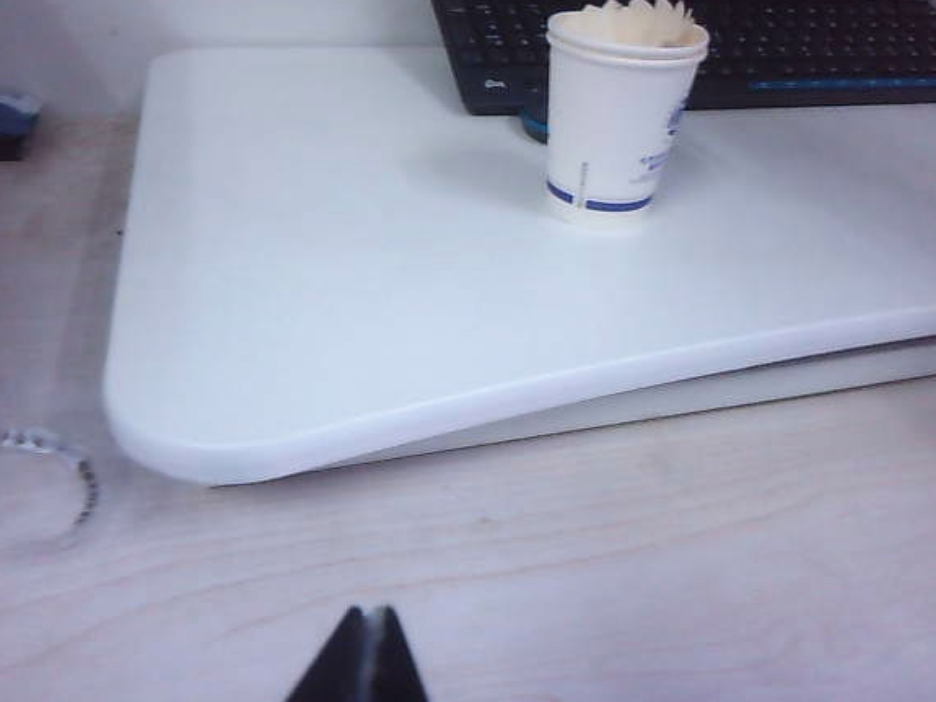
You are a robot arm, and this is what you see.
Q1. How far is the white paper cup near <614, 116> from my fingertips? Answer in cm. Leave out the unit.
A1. 28.0

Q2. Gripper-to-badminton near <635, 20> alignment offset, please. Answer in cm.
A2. 9.3 right / 3.9 up

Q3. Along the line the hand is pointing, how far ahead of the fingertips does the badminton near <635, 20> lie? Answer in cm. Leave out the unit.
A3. 30.6

